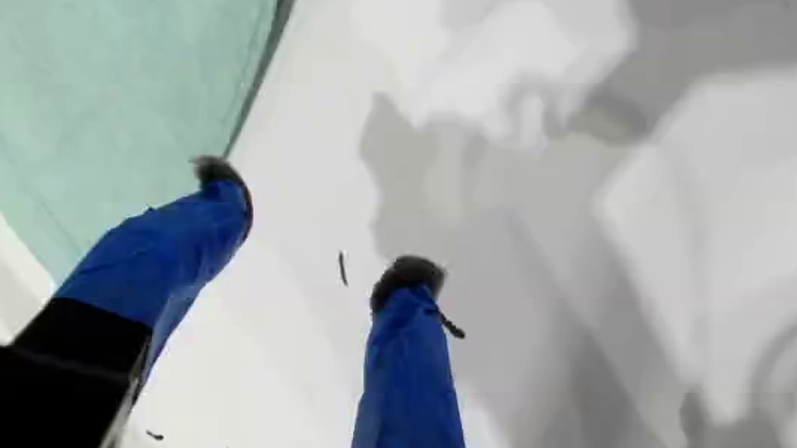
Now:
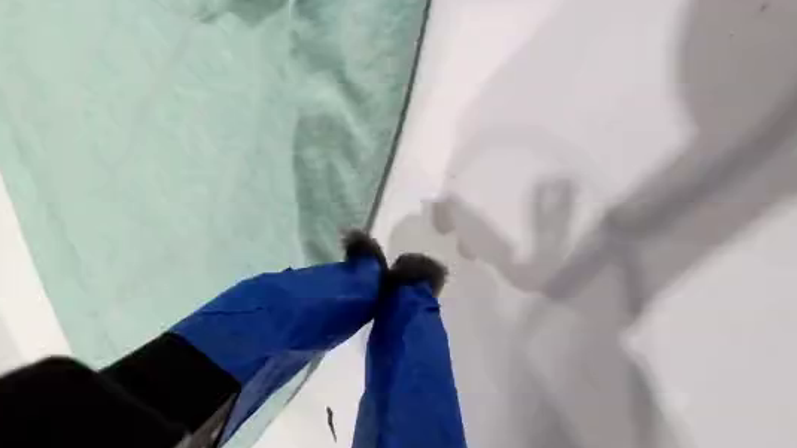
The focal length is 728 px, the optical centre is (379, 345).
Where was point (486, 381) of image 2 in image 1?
[531, 310]
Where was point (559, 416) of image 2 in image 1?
[594, 335]
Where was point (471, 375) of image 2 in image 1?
[518, 306]
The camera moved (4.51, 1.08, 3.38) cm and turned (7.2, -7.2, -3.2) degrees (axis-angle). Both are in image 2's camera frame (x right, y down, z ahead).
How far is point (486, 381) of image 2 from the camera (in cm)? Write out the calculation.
In image 1: (531, 310)
Lens distortion: small
Corrected for the turn = (531, 310) rotated by (-7.2, 7.2, 3.2) degrees = (629, 414)
Parallax in x = 629 − 486 = 143 px
Pixels from centre = 629 − 379 = 250 px
Depth = (focal length × move right − pixels from centre × move ahead) ÷ parallax = (728 × 4.51 − 250 × 3.38) ÷ 143 = (3283.28 − 845) ÷ 143 = 2438.28 ÷ 143 = 17.1 cm
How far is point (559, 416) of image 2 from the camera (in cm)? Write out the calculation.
In image 1: (594, 335)
Lens distortion: small
Corrected for the turn = (594, 335) rotated by (-7.2, 7.2, 3.2) degrees = (698, 444)
Parallax in x = 698 − 559 = 139 px
Pixels from centre = 698 − 379 = 319 px
Depth = (focal length × move right − pixels from centre × move ahead) ÷ parallax = (728 × 4.51 − 319 × 3.38) ÷ 139 = (3283.28 − 1078.22) ÷ 139 = 2205.06 ÷ 139 = 15.9 cm
